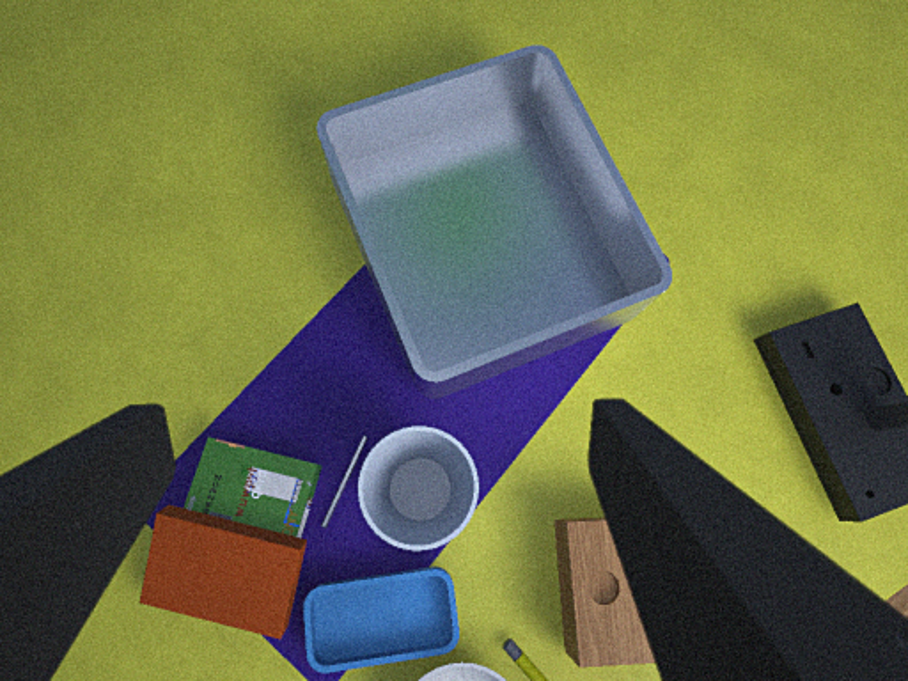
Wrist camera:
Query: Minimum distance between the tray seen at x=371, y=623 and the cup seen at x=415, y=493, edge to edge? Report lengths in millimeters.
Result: 32
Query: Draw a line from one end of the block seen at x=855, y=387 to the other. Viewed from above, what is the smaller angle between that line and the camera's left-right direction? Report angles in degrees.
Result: 72
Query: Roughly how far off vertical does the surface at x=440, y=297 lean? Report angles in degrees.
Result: 90
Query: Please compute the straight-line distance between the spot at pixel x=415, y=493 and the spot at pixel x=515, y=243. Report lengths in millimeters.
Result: 247
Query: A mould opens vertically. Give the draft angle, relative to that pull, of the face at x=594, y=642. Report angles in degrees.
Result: 90
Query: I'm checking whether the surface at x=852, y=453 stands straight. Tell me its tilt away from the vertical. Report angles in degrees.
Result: 90
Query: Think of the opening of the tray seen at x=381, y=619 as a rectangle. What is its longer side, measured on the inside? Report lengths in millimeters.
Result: 108
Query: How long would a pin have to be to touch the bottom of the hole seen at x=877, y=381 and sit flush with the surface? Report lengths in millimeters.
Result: 5
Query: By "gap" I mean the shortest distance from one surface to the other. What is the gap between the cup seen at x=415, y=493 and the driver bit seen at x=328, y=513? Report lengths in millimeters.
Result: 30
